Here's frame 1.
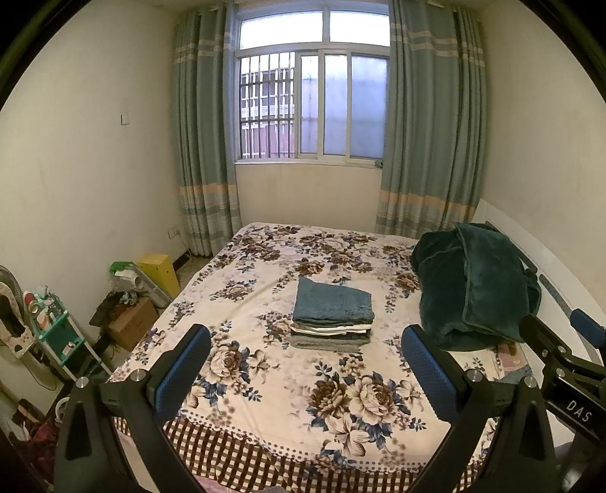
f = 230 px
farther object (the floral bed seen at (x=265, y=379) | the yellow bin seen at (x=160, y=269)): yellow bin
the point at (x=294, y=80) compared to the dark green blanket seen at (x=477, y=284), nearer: dark green blanket seen at (x=477, y=284)
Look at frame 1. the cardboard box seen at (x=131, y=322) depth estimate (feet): 4.0
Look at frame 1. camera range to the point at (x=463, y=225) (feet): 3.4
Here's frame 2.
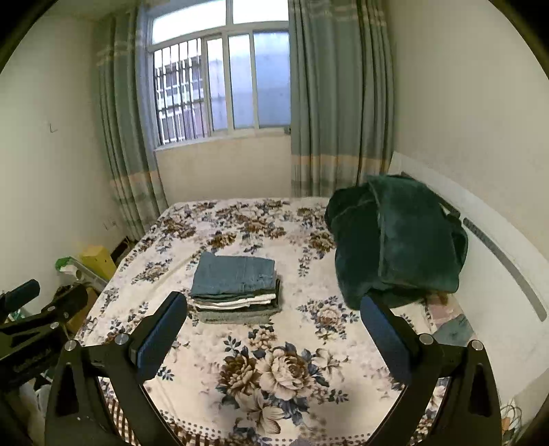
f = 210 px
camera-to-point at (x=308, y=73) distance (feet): 4.1
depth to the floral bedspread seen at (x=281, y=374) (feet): 1.9
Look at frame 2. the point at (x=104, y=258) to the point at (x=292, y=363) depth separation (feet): 2.6
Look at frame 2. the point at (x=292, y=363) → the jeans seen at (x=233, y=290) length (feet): 1.0
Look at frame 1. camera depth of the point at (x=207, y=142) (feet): 5.7
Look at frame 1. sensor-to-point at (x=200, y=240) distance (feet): 7.4
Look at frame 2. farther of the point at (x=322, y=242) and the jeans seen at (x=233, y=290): point at (x=322, y=242)
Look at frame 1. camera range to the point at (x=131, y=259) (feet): 5.0
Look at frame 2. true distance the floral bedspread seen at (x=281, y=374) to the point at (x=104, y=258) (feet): 5.7
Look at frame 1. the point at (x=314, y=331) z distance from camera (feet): 2.7
